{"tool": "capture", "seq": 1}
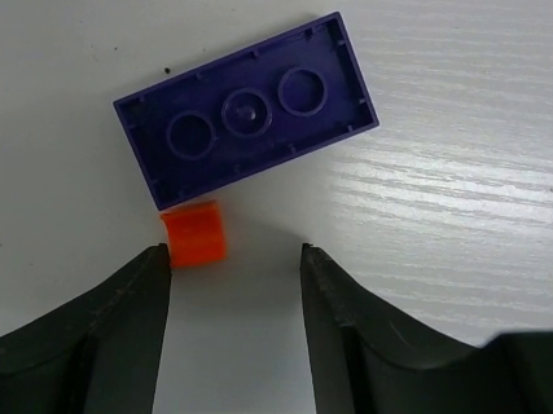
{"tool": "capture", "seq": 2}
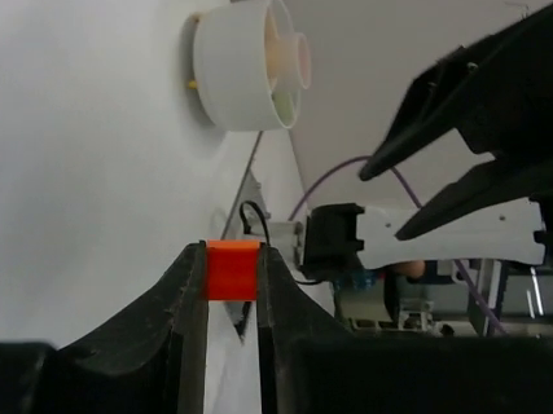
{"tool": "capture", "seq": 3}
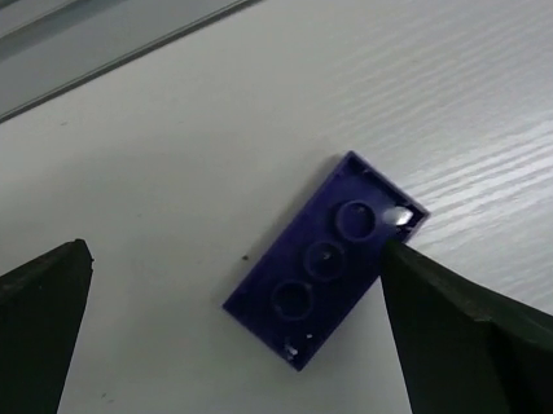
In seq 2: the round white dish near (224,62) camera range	52.4 cm
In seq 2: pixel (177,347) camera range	8.2 cm
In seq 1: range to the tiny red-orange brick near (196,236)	14.4 cm
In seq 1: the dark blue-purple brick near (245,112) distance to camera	13.8 cm
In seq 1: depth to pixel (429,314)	15.6 cm
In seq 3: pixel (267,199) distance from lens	17.3 cm
